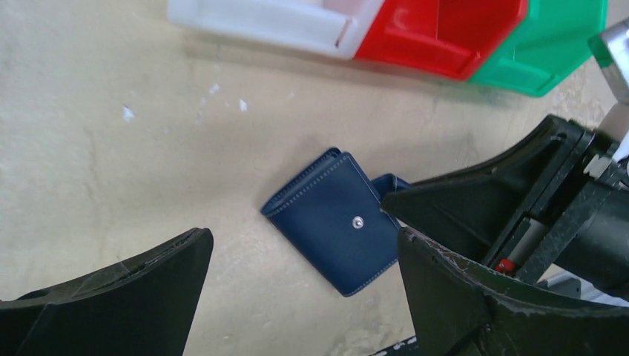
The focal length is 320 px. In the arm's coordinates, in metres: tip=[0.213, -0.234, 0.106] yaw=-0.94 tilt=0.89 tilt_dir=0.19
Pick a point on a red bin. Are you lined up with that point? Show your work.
Red bin: at (451, 48)
Spot straight below the gripper: (246, 209)
Error right in the image: about 0.147 m
Error up in the image: about 0.124 m
Image right, in the arm's axes = (cos(yaw), sin(yaw)) = (cos(-0.94), sin(-0.94)) = (0.590, -0.808)
Image up, in the arm's axes = (-sin(yaw), cos(yaw)) = (0.808, 0.590)
Move = error right * image right + error up * image up = 0.147 * (0.590, -0.808) + 0.124 * (0.808, 0.590) = (0.187, -0.046) m
New position = tip + move = (0.213, -0.234) + (0.187, -0.046) = (0.400, -0.280) m
Distance to move = sqrt(0.187^2 + (-0.046)^2) = 0.193 m
Lined up (within 0.02 m)? 0.193 >= 0.02, so no
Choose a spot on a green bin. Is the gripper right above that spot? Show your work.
Green bin: at (542, 52)
Spot straight below the gripper: (246, 209)
Error right in the image: about 0.289 m
Error up in the image: about 0.148 m
Image right, in the arm's axes = (cos(yaw), sin(yaw)) = (cos(-0.94), sin(-0.94)) = (0.590, -0.808)
Image up, in the arm's axes = (-sin(yaw), cos(yaw)) = (0.808, 0.590)
Move = error right * image right + error up * image up = 0.289 * (0.590, -0.808) + 0.148 * (0.808, 0.590) = (0.290, -0.146) m
New position = tip + move = (0.213, -0.234) + (0.290, -0.146) = (0.503, -0.380) m
Distance to move = sqrt(0.290^2 + (-0.146)^2) = 0.325 m
Lined up (within 0.02 m)? 0.325 >= 0.02, so no
